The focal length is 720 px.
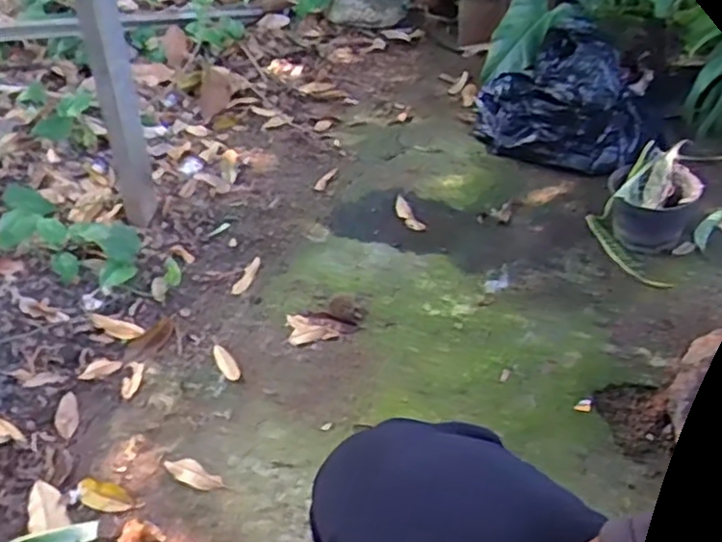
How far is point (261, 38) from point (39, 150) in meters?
0.75

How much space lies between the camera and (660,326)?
3.651 feet

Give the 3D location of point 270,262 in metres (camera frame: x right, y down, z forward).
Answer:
(-0.167, -0.016, 1.322)

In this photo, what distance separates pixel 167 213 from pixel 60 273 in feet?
0.81

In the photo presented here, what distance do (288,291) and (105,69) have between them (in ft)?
1.58

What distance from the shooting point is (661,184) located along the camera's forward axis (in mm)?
1226

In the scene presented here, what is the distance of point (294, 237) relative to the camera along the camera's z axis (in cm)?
138.1

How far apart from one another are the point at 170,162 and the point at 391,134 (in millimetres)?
494

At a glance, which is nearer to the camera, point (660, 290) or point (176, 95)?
point (660, 290)

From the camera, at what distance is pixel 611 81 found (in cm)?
137.7

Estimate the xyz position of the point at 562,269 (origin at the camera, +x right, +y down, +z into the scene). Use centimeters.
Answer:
(34.5, -0.3, 124.0)

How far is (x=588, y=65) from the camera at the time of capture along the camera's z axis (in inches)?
52.91

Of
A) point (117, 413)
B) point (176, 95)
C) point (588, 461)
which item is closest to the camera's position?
point (588, 461)

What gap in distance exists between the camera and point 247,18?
6.722 feet

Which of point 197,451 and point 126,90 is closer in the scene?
point 197,451

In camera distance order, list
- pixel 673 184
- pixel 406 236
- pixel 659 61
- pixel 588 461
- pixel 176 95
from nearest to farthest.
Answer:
1. pixel 588 461
2. pixel 673 184
3. pixel 406 236
4. pixel 659 61
5. pixel 176 95

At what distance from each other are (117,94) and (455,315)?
693 mm

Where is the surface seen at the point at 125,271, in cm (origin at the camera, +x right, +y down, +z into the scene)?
(-40.0, 0.2, 122.4)

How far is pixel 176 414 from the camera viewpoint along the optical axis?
1076 mm

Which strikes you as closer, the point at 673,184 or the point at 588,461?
the point at 588,461

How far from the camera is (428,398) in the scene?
1.06 metres

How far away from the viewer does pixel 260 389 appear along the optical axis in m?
1.09

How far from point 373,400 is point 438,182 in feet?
1.81
